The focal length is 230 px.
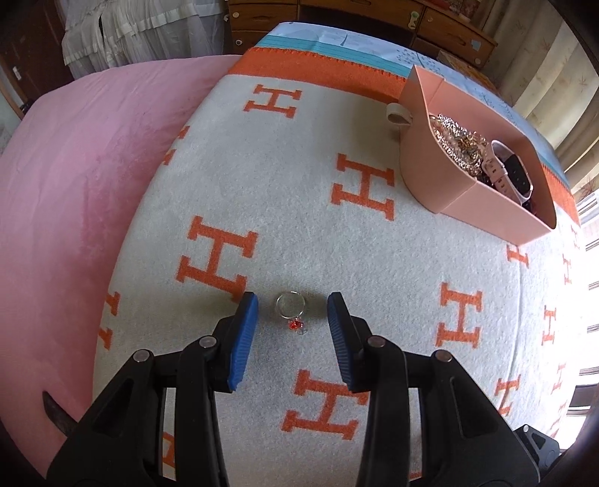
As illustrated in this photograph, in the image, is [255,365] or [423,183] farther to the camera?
[423,183]

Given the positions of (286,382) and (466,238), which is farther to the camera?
(466,238)

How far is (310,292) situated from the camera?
0.434ft

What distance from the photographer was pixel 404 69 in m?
0.230

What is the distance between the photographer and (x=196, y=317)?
12.4 centimetres

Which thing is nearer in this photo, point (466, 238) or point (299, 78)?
point (466, 238)

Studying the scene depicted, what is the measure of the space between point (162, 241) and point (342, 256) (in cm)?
12.1

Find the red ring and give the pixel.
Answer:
(290, 311)

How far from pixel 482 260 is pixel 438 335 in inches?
2.98

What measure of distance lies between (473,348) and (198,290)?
0.658 ft

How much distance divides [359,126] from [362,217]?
87 mm

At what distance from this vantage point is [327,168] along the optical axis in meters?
0.161

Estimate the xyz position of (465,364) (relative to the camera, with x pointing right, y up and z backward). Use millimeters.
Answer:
(127, -95, -113)

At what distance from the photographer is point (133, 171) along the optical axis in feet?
1.028

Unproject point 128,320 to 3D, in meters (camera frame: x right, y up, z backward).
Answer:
(-0.114, -0.059, -0.120)

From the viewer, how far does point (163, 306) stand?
12.5cm

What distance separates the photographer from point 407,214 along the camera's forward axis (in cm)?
15.1

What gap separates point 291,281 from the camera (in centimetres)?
13.4
